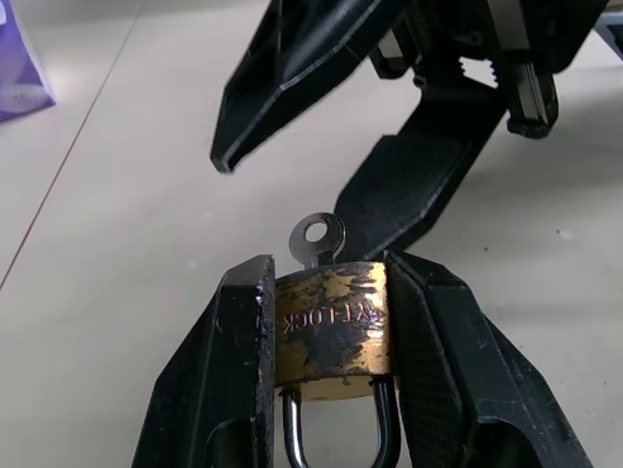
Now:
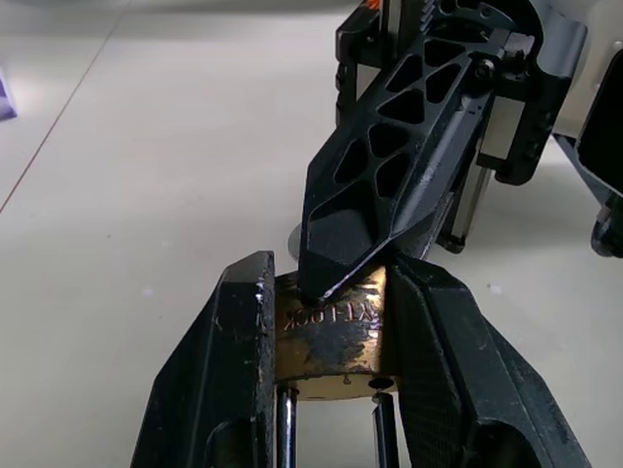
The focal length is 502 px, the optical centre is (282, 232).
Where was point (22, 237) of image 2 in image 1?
[67, 220]
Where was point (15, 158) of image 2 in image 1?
[56, 145]
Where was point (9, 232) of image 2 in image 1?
[55, 217]
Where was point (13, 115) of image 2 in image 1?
[51, 103]
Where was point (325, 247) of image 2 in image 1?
moved
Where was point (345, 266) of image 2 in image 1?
moved
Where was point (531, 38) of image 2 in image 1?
out of view
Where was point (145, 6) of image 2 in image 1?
out of view
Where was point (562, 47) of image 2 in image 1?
out of view
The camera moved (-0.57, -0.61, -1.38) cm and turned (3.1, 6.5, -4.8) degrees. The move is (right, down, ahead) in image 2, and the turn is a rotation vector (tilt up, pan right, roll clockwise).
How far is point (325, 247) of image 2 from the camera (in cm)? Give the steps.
In image 1: it moved, so can't triangulate
Depth ≈ 9.3 cm
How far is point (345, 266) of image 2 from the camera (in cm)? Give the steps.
In image 1: it moved, so can't triangulate
Depth ≈ 8.9 cm
